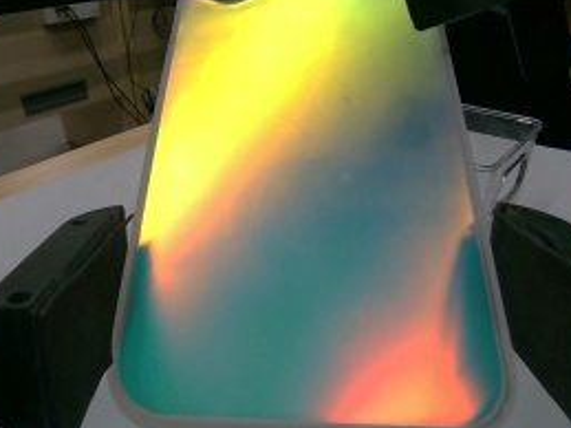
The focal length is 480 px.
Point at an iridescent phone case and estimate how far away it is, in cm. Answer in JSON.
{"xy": [311, 314], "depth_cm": 8.5}
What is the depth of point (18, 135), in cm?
218.9
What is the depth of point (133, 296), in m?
0.087
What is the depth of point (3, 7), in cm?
102.6
